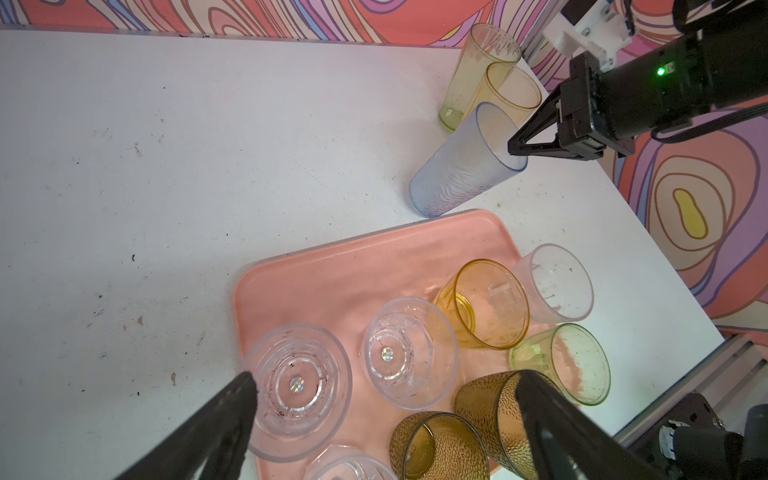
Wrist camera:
The approach depth from the fingertips to the tray at pixel <333, 257> is about 22.3 cm.
Relative to the end effector, the tray at pixel <333, 257> falls on the left.
